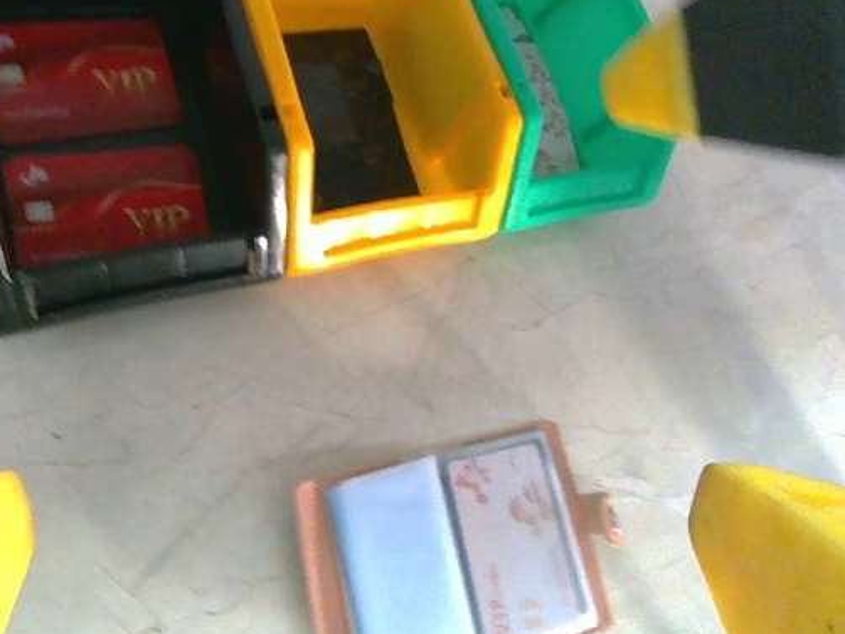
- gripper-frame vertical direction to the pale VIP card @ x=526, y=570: down
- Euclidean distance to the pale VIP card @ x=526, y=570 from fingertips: 265 millimeters
